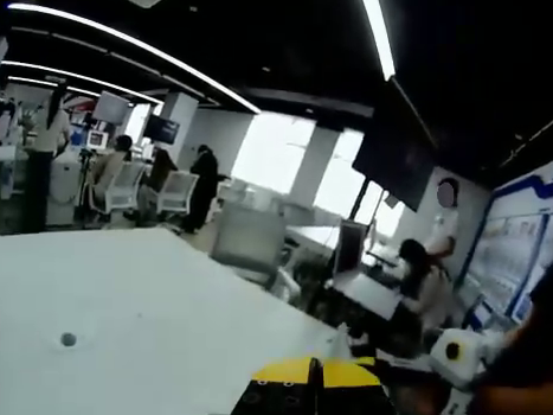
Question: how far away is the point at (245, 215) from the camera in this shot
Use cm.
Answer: The camera is separated from the point at (245, 215) by 166.1 cm.

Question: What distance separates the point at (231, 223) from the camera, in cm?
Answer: Seen from the camera, the point at (231, 223) lies at a depth of 162.5 cm.

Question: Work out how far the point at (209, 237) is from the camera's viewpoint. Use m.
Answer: The point at (209, 237) is at a depth of 3.613 m.

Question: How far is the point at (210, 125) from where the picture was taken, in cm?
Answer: From where the picture was taken, the point at (210, 125) is about 620.5 cm away.

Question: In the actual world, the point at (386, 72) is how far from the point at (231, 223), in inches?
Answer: A string stretched from the point at (386, 72) to the point at (231, 223) would measure 77.0 in.

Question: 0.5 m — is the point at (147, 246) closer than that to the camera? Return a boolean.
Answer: False

